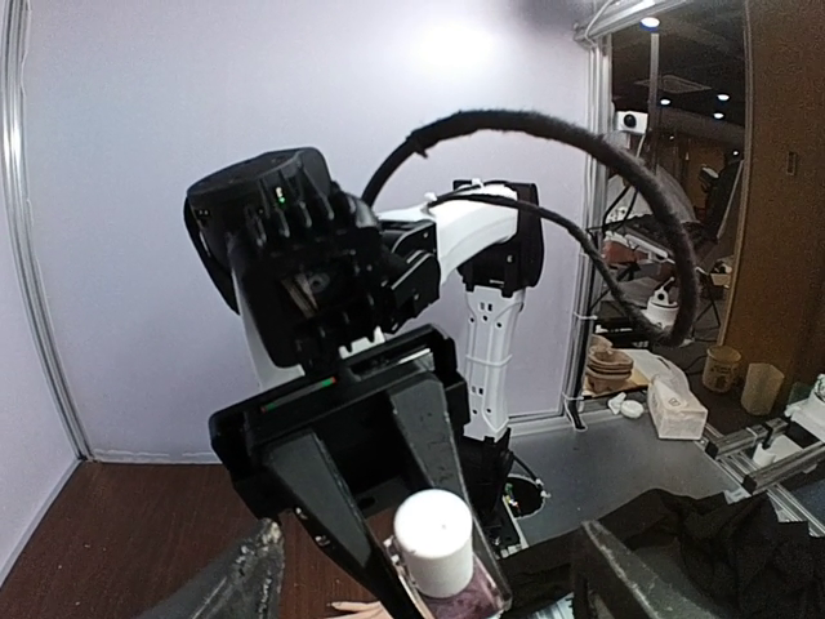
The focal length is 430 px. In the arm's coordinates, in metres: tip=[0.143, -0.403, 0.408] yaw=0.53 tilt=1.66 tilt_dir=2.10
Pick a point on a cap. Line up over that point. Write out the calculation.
Cap: pixel (433, 539)
Going straight down, the gripper lands at: (429, 547)
Gap right in the picture ≈ 0.002 m
Gap up in the picture ≈ -0.010 m
Picture right, in the arm's axes = (cos(yaw), sin(yaw)) = (cos(0.53), sin(0.53)) = (0.863, 0.506)
Picture up, in the arm's axes = (-sin(yaw), cos(yaw)) = (-0.506, 0.863)
Move = gap right × picture right + gap up × picture up = 0.002 × (0.863, 0.506) + (-0.010) × (-0.506, 0.863) = (0.007, -0.008) m
Goal = tip + move = (0.143, -0.403) + (0.007, -0.008) = (0.150, -0.411) m
Length of the move = √(0.007² + (-0.008)²) = 0.011 m
Lined up before moving (within 0.02 m)? 0.011 < 0.02, so yes
